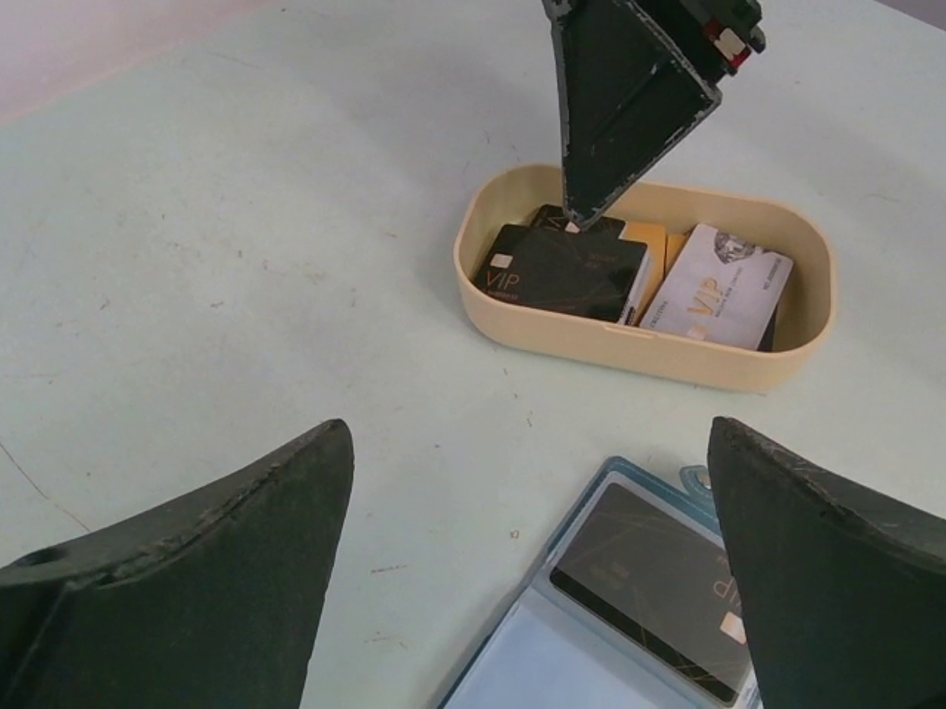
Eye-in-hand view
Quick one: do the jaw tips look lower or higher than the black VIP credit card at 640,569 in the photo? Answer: higher
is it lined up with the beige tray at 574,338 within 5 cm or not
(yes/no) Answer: no
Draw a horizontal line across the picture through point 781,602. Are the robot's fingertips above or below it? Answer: above
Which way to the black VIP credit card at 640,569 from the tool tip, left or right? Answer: right
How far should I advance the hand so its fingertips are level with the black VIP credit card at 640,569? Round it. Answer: around 2 cm
